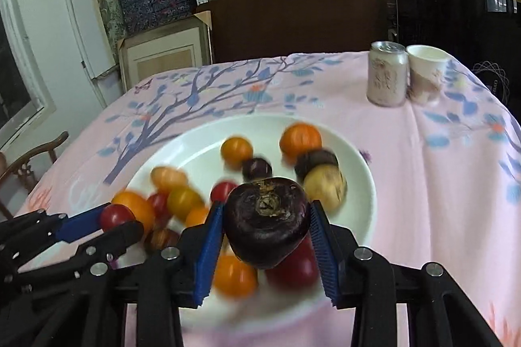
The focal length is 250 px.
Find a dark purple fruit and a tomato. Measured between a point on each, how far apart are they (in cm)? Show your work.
Dark purple fruit: at (266, 226), depth: about 10.6 cm
Tomato: at (117, 217), depth: about 15.5 cm
Difference across the image: about 11.4 cm
Depth difference = 15.5 - 10.6 = 4.9 cm
Straight-line distance = sqrt(difference across the image^2 + depth difference^2) = sqrt(11.4^2 + 4.9^2) = 12.4 cm
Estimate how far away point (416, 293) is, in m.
0.06
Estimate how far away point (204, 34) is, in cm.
109.4
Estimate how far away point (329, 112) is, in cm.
36.4
